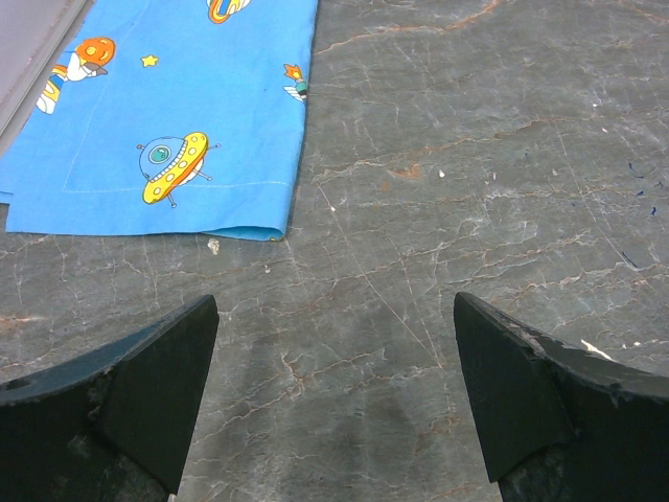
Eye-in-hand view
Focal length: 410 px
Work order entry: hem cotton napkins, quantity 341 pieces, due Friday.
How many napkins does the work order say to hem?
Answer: The work order says to hem 341 pieces.
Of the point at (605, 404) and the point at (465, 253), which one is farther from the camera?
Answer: point at (465, 253)
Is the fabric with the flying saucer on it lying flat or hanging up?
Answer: It is lying flat on the grey surface.
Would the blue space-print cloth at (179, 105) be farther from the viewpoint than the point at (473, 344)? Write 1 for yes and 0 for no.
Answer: 1
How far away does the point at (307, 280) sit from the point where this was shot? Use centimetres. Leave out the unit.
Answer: 21.8
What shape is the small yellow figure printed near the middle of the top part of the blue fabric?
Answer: It is a star.
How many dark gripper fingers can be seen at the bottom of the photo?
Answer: There are two dark gripper fingers.
